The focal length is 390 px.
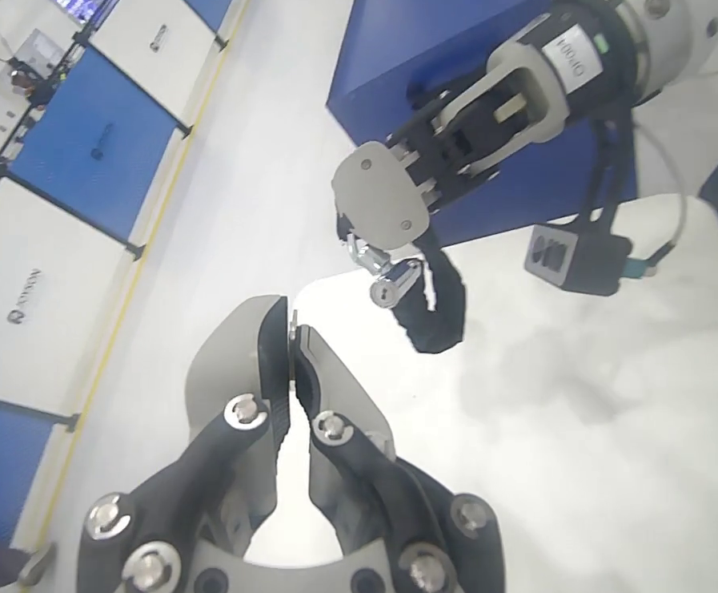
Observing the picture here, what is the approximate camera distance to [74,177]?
276.0 cm

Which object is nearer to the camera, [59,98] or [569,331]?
[569,331]

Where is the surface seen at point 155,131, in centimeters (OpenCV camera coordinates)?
(-192.5, -158.7, 346.9)

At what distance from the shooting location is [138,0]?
345.6 cm

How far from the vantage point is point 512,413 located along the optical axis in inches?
18.28

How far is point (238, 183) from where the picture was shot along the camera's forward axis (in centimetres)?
264.7

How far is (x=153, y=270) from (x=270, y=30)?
105.93 inches

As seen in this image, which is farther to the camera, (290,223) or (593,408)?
(290,223)

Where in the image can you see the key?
(295, 320)

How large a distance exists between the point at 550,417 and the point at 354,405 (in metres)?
0.417

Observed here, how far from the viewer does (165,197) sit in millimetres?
3428

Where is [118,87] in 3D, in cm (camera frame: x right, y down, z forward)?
(-213.4, -189.3, 319.4)

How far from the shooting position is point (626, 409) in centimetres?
41.2

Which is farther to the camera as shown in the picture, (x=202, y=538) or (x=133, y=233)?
(x=133, y=233)

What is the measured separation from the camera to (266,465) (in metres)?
0.083

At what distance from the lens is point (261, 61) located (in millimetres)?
3536

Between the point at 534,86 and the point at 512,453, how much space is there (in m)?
0.378

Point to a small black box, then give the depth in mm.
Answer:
[578,255], 229 mm

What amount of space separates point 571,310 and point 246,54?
4.434 metres
